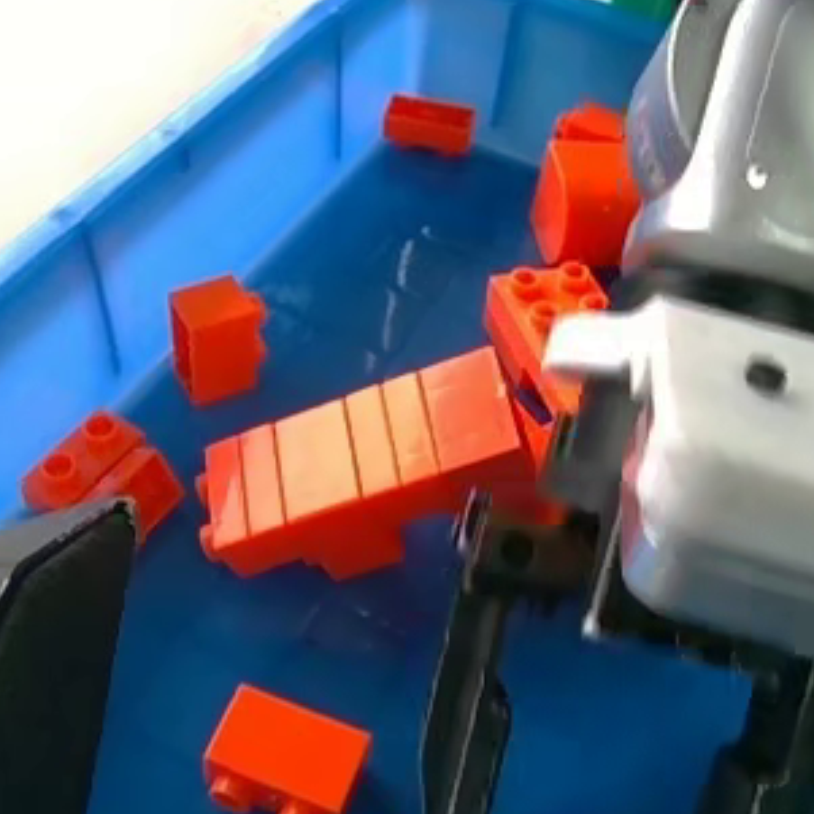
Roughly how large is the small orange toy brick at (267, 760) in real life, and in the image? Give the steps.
Physical span ≈ 2.8 cm
Edges: (214, 739), (349, 793)
Span in pixels = √((349 − 214)² + (793 − 739)²) = 145 px
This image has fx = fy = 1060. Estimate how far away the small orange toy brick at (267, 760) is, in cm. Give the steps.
Depth = focal length × physical span / span in pixels = 1060 × 2.8 / 145 = 20.5 cm
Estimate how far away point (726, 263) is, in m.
0.163
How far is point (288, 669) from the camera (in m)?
0.223
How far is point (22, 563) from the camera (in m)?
0.076
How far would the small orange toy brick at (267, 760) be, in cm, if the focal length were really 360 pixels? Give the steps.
Depth = focal length × physical span / span in pixels = 360 × 2.8 / 145 = 7.0 cm
